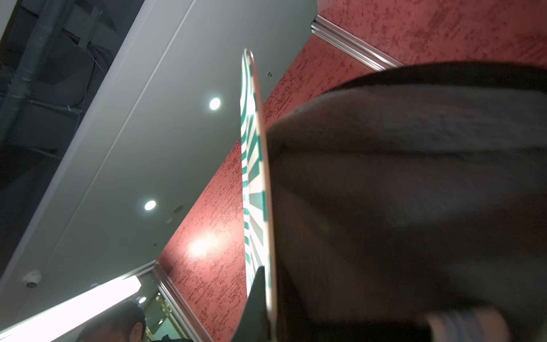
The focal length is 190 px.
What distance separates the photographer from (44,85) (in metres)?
1.313

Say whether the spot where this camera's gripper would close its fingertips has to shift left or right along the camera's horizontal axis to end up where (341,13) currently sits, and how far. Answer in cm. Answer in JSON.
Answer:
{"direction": "right", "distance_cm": 19.3}

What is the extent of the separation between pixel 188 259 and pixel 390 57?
915 millimetres

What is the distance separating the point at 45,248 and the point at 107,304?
1.787m

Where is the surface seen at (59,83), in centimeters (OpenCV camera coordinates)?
(-150.2, -55.4, 136.2)

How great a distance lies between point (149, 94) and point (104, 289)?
1342 millimetres

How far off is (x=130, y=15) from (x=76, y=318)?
1.771m

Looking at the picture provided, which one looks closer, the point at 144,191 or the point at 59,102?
the point at 59,102

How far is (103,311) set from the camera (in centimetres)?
55.0

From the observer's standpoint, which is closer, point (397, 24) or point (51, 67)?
point (397, 24)

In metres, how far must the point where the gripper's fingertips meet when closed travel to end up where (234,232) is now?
0.624

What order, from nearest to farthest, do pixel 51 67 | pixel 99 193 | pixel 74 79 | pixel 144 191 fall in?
pixel 51 67 → pixel 74 79 → pixel 99 193 → pixel 144 191

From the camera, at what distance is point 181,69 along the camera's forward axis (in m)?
1.572

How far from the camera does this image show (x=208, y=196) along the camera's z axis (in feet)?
2.363

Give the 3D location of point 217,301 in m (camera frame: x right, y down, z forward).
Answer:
(-0.188, 0.450, 0.690)

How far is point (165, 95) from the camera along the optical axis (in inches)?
63.15

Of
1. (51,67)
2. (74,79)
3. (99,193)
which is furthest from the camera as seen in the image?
(99,193)

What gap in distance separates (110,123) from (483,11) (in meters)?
1.891

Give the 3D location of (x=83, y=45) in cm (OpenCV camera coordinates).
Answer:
(-126.8, -77.1, 129.7)

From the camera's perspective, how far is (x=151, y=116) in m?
1.624

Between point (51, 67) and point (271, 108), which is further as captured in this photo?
point (51, 67)

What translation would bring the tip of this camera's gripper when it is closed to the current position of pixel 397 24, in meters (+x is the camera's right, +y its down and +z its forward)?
(0.284, -0.348, 0.333)

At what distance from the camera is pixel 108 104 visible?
134.3 cm

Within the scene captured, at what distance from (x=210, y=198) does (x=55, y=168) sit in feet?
5.879

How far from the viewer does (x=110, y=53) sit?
1431 mm

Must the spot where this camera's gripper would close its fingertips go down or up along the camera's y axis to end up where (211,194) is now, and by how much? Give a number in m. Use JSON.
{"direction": "down", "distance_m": 0.042}

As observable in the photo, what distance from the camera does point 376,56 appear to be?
21.51 inches
